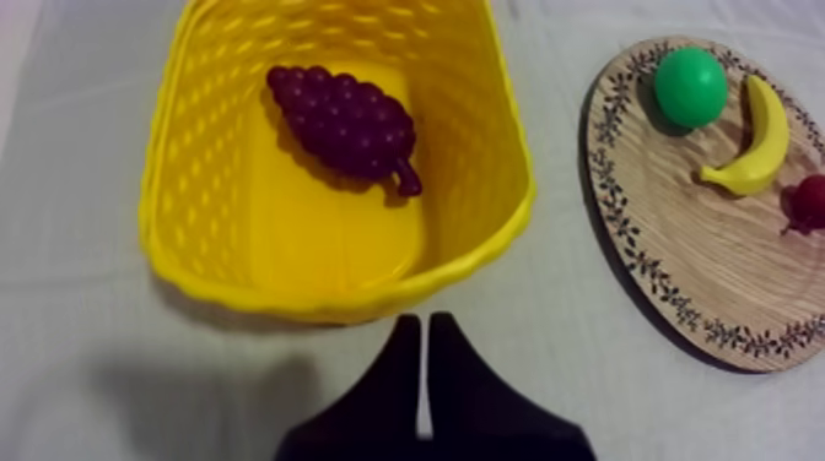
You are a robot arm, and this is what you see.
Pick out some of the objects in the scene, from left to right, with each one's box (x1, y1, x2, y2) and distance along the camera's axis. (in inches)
- yellow plastic basket: [140, 0, 535, 322], 12.3 in
- purple toy grapes: [266, 66, 422, 196], 11.8 in
- round wooden board: [586, 37, 825, 371], 12.7 in
- green ball: [654, 47, 728, 129], 12.6 in
- yellow toy banana: [700, 75, 789, 195], 12.7 in
- red toy fruit: [789, 174, 825, 233], 12.5 in

